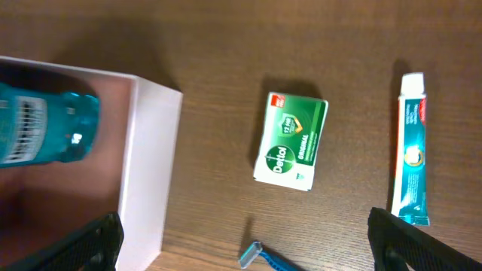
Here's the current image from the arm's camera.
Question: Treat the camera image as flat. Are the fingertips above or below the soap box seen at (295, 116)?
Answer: Below.

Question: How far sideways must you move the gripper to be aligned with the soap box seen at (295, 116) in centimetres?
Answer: 5.3 cm to the right.

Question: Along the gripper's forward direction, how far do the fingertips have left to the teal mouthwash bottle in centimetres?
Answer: About 13.1 cm.

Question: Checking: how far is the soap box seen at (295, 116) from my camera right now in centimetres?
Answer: About 23.1 cm.

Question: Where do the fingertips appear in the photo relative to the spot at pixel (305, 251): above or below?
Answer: Above.

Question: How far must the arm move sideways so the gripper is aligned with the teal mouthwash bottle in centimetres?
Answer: 17.3 cm to the left.

